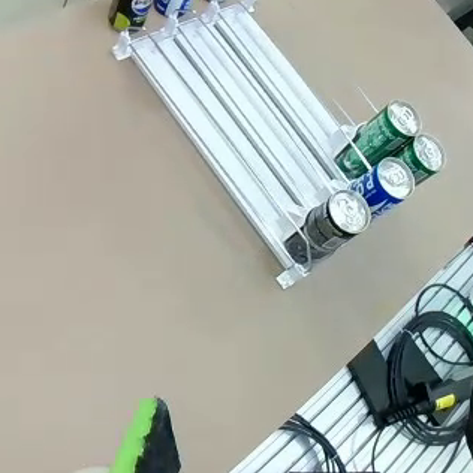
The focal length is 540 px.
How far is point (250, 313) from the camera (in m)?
0.625
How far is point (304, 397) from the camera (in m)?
0.619
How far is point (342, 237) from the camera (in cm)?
57.8
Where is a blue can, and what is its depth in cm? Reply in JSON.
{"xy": [388, 184], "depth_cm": 59.2}
